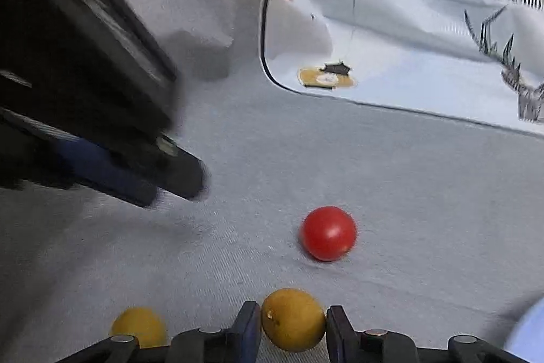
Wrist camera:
In a camera coordinate system whose z axis points into the scene, would the tan-yellow round fruit at x=293, y=315 sit at a higher z than the red tomato at x=329, y=230? No
Treated as a south-up map, would the red tomato at x=329, y=230 lie to the north of the tan-yellow round fruit at x=293, y=315? No
